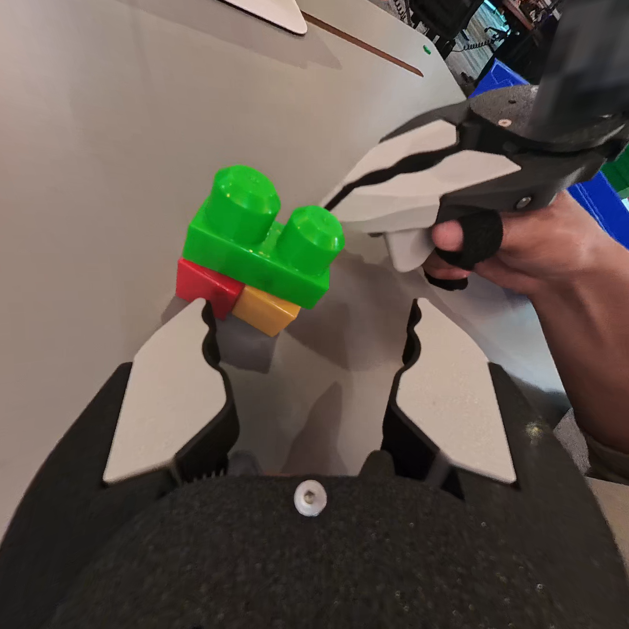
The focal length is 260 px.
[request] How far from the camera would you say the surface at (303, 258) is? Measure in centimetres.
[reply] The distance between the lens and the surface at (303, 258) is 11.4 centimetres.
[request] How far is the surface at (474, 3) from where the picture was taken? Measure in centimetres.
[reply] The estimated depth of the surface at (474, 3) from the camera is 195.2 centimetres.
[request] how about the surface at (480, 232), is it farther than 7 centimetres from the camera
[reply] Yes.
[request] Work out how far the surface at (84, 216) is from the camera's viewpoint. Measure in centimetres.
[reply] Relative to the camera, the surface at (84, 216) sits at a depth of 14.6 centimetres.
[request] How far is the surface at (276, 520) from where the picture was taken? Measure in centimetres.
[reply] In camera coordinates, the surface at (276, 520) has a depth of 4.6 centimetres.
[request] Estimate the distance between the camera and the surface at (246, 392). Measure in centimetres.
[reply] The surface at (246, 392) sits 15.3 centimetres from the camera.
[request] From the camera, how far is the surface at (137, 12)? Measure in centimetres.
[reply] Relative to the camera, the surface at (137, 12) sits at a depth of 21.7 centimetres.
